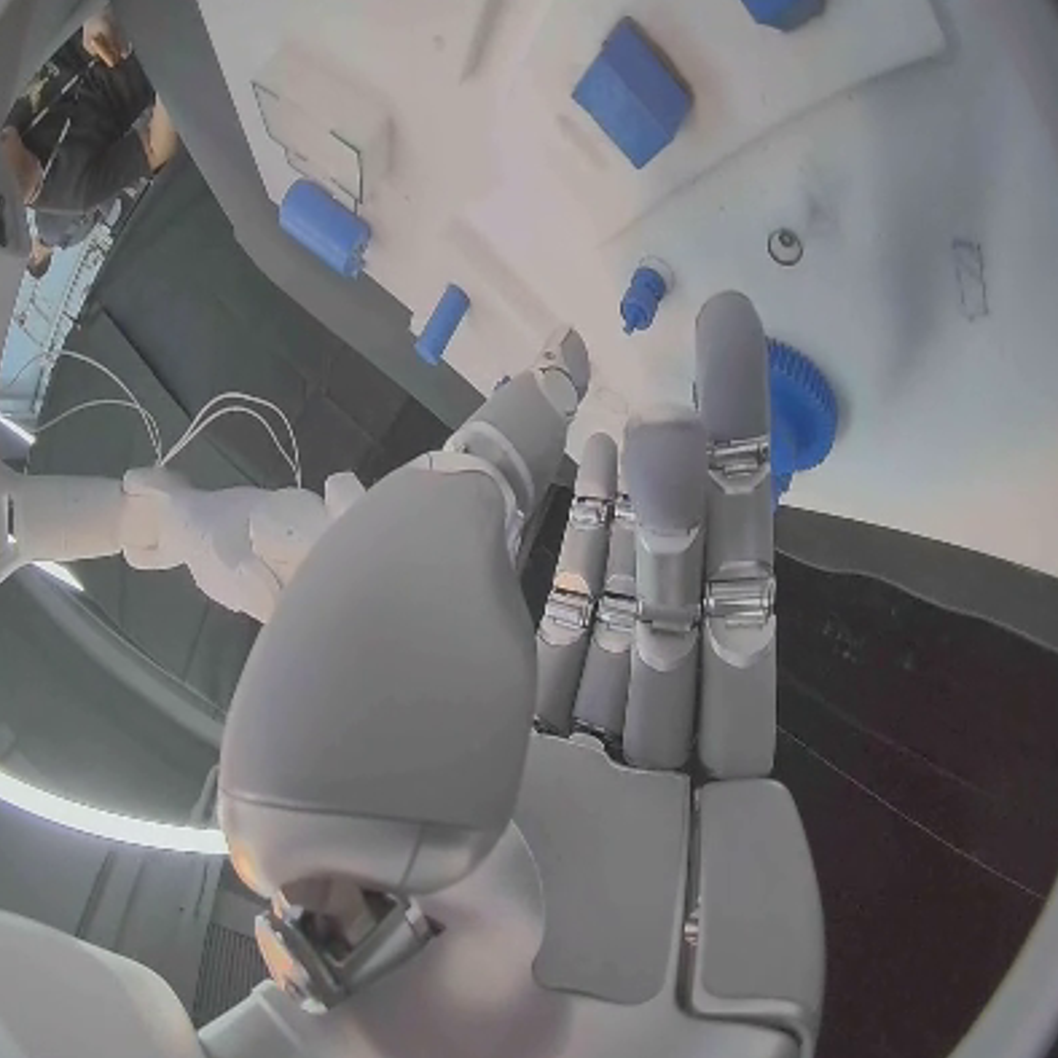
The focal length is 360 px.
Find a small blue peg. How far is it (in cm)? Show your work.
Location: (643, 291)
Edge pixels: (625, 332), (657, 269)
Size in pixels = √((657 − 625)² + (332 − 269)²) = 71 px
Real size ≈ 2.3 cm
Depth = focal length × real size / size in pixels = 360 × 2.3 / 71 = 11.7 cm
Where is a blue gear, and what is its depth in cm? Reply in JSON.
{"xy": [798, 412], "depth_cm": 9.8}
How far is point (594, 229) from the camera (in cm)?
11.4
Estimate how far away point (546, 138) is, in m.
0.091
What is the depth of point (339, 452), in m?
1.235
